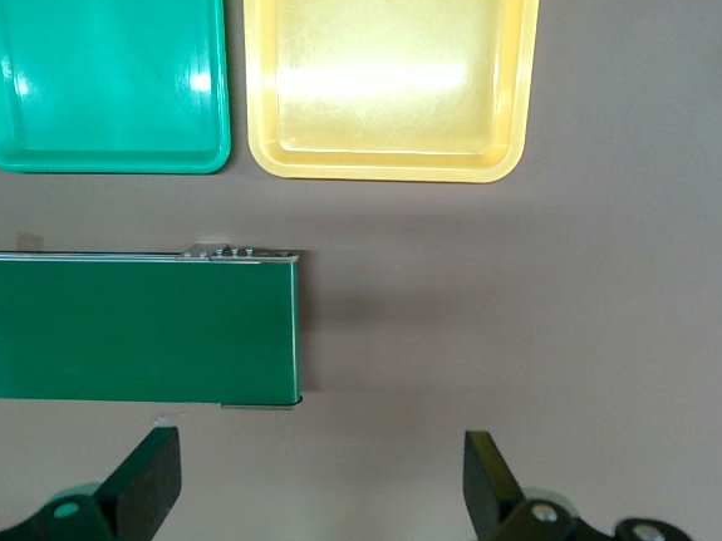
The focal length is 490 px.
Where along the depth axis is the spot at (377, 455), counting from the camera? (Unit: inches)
Estimated at 23.2 in.
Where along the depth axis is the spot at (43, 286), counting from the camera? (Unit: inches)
Estimated at 18.4 in.
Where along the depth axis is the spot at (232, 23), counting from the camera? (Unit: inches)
Estimated at 18.3 in.
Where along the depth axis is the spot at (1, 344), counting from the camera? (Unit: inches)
Estimated at 19.0 in.
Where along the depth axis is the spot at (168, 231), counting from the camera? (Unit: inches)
Estimated at 20.5 in.
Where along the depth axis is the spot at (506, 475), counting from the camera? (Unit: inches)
Estimated at 4.8 in.
